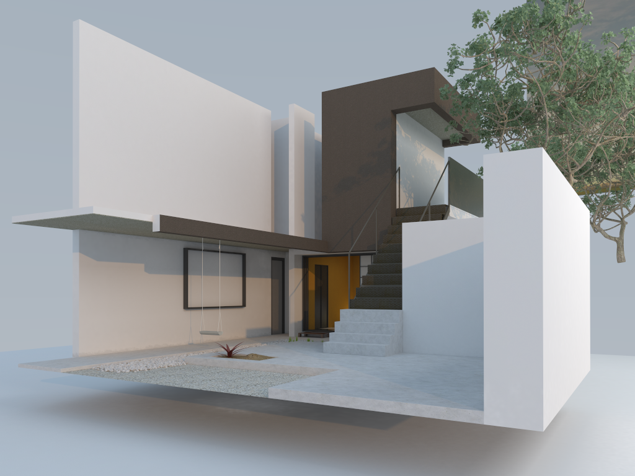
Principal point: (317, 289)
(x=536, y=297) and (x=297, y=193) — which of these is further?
(x=297, y=193)

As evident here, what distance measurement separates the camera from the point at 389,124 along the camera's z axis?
1194 cm

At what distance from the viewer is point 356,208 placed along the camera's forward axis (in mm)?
12350

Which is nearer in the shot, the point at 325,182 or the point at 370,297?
the point at 370,297

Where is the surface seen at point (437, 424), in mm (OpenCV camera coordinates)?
(1632, 1831, 7447)

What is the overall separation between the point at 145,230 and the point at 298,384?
16.1ft

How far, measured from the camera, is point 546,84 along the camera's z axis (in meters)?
8.89

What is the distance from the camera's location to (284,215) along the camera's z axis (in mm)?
14738

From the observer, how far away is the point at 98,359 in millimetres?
8960

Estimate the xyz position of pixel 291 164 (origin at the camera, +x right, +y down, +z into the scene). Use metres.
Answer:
(-0.64, -3.12, 13.64)

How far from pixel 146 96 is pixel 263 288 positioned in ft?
17.4

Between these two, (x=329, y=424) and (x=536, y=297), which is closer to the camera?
(x=536, y=297)

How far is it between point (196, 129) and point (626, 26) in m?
17.1

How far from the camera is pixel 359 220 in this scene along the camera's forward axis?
12.3 meters

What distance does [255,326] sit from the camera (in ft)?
44.6

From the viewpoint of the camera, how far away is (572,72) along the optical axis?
31.5 ft

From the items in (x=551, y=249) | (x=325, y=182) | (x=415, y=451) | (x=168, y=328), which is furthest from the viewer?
(x=325, y=182)

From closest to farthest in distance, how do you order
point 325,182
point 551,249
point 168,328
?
point 551,249 → point 168,328 → point 325,182

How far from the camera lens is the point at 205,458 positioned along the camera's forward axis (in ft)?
19.4

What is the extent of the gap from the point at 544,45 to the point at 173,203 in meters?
7.31

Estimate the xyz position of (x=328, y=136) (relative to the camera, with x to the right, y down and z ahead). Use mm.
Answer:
(252, -3562, 12736)

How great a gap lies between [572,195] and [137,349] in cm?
792

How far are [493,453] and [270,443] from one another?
100 inches
